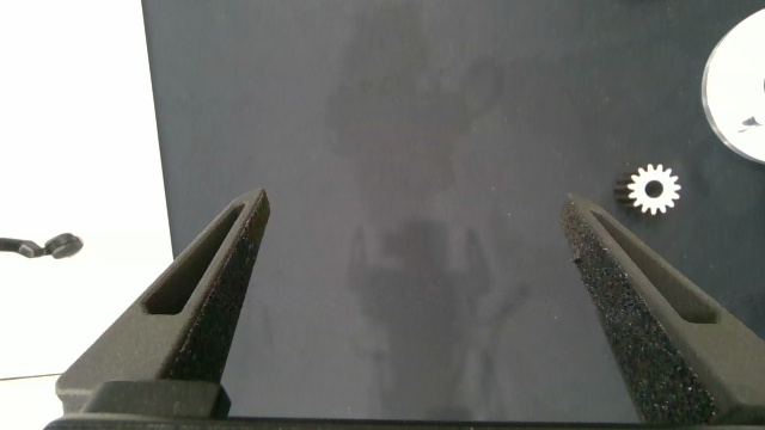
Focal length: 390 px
The true width of the gear is 4.2 cm.
The z-distance from the camera to the gear is 33.4 cm.
